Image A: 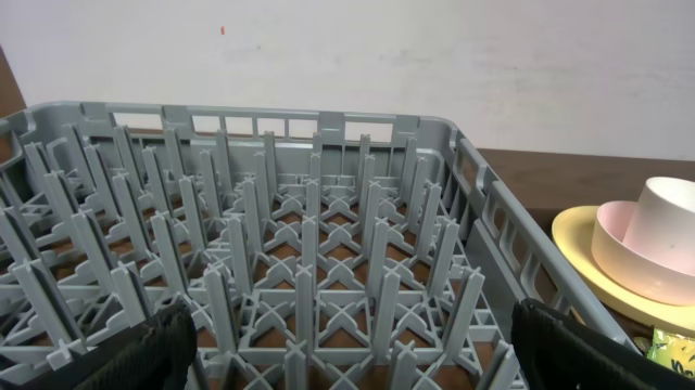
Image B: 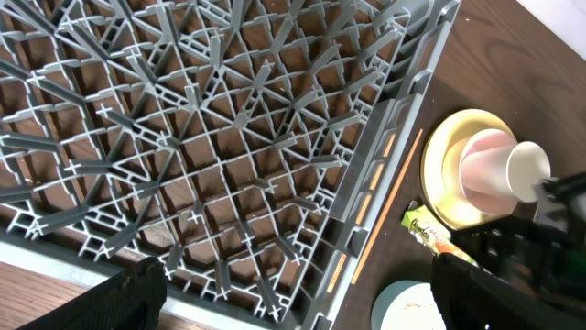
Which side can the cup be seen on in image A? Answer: Right
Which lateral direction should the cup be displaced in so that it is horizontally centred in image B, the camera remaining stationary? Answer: Left
